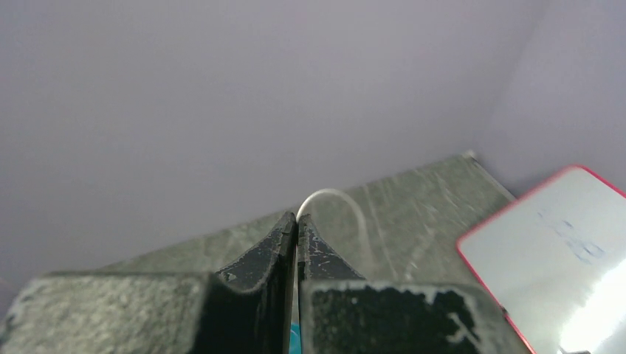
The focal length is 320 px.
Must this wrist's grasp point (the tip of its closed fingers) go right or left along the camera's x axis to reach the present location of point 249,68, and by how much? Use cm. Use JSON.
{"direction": "left", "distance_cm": 9.9}

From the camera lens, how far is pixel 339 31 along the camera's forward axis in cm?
54.6

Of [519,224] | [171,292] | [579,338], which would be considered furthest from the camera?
[519,224]

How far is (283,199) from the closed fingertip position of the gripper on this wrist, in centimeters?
63.7

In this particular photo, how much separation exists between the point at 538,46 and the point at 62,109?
0.928m

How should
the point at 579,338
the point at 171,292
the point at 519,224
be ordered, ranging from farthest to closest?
the point at 519,224 → the point at 579,338 → the point at 171,292

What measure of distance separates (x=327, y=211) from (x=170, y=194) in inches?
14.38

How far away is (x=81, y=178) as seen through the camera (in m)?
0.547

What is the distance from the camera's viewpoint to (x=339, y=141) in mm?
723

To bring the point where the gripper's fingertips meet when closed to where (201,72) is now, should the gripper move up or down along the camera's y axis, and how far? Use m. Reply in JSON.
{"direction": "up", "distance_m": 0.187}

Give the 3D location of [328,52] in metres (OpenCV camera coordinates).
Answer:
(0.030, -0.224, 0.565)

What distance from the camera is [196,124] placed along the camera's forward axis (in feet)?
1.845

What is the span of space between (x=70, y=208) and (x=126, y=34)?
0.346 metres

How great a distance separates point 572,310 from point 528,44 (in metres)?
0.572

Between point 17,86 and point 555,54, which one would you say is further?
point 555,54

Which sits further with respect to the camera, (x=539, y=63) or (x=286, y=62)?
(x=539, y=63)

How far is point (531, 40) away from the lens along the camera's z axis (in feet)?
2.358

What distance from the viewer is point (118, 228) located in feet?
2.126

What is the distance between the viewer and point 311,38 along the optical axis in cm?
53.7

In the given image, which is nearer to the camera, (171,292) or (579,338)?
(171,292)

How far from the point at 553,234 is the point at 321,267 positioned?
70.7 centimetres

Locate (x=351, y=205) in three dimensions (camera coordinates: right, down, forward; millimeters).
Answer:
(100, 67, 810)

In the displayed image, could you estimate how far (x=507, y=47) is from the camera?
71.8cm

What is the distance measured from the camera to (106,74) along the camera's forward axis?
17.95 inches

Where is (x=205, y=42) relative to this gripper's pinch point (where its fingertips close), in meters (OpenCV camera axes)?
(-0.155, -0.224, 0.330)

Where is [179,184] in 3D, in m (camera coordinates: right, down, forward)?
(-0.266, 0.010, 0.634)

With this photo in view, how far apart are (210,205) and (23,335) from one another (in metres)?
0.703
